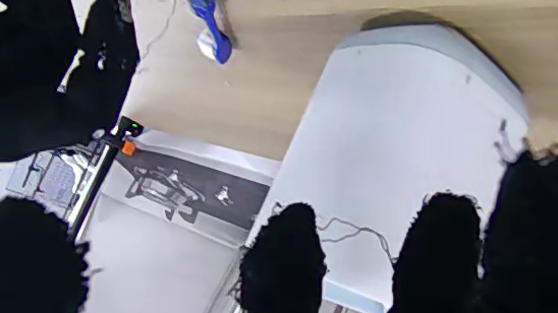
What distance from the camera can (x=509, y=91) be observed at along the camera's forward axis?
22.8 cm

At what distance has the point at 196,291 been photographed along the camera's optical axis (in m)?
0.875

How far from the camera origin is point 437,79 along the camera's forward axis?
0.214 m

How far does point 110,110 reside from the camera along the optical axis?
0.814 feet

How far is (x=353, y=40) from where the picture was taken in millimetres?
249

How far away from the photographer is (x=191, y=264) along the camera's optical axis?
912 millimetres

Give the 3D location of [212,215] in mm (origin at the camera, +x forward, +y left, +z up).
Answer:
(930, 104, -99)

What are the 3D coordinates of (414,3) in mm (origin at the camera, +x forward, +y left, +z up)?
(226, -56, 62)

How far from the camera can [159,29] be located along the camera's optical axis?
17.77 inches

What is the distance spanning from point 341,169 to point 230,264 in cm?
65.2

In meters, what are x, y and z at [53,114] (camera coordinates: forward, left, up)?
(0.242, 0.089, 0.016)

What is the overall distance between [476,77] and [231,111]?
1.457 feet

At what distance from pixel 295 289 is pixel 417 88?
0.122 meters

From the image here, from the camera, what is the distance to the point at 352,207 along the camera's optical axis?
21.1cm

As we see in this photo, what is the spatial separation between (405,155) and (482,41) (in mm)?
63

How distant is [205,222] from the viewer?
938 mm
